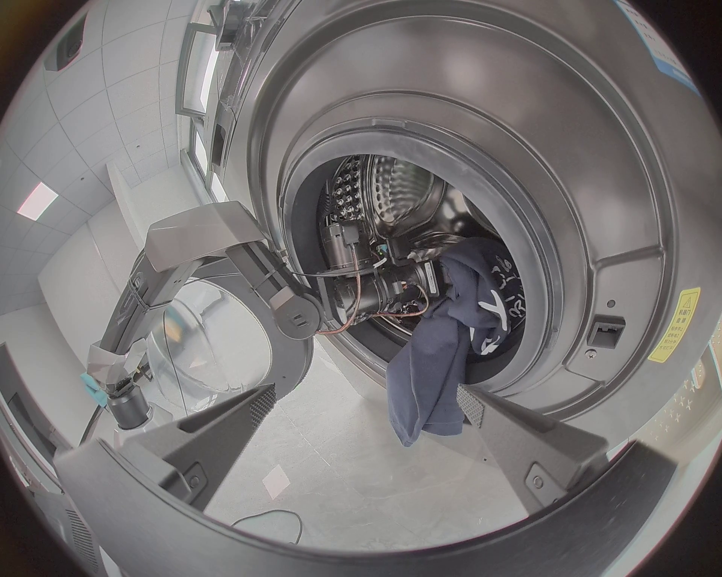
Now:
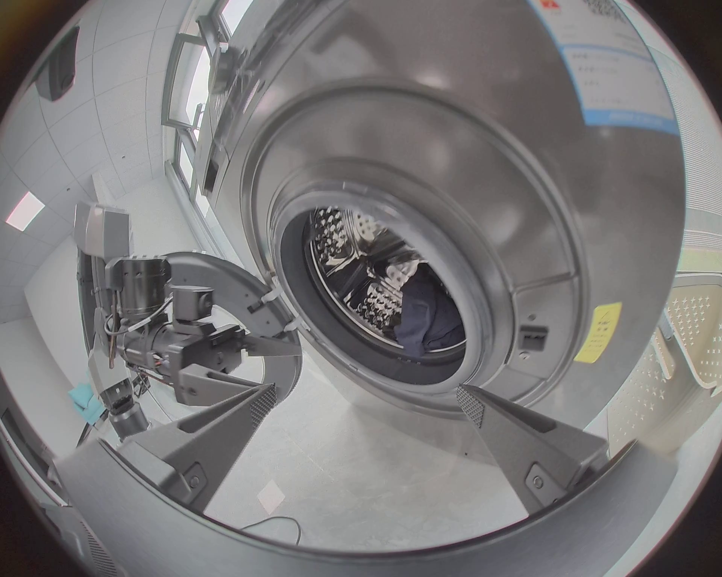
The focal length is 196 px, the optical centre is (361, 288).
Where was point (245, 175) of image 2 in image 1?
[254, 135]
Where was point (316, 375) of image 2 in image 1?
[328, 364]
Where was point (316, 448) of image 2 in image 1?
[323, 441]
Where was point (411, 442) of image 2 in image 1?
[425, 442]
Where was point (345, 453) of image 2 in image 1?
[353, 449]
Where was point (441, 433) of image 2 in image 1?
[460, 436]
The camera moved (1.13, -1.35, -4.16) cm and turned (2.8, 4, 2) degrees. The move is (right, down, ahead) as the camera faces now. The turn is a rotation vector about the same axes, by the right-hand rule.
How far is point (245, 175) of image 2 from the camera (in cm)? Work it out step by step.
Same point in image 1: (254, 135)
Lens distortion: too large to triangulate
Depth by eye ≈ 20.4 cm
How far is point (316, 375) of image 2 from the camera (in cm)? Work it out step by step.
Same point in image 1: (328, 364)
Lens distortion: small
Corrected for the turn = (328, 364) rotated by (-2.8, -4, -2) degrees = (316, 378)
Disparity in y = 378 - 375 = 3 px, too small to triangulate
Depth by eye ≈ 84.1 cm
